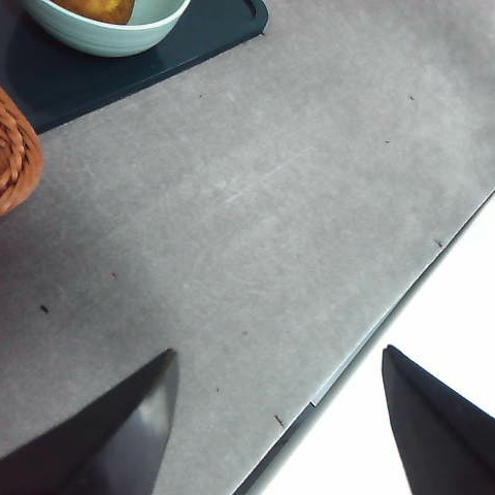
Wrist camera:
Q1. Find how much the bowl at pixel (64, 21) is above or below the end effector axis, per the wrist camera. A rough figure will do.
A1. Up by 10 cm.

Q2. Tell me whether the bowl is left or right of the end effector.
A2. Left.

Q3. Need depth of the bowl from the camera. A rough figure will do.
A3. Approximately 29 cm.

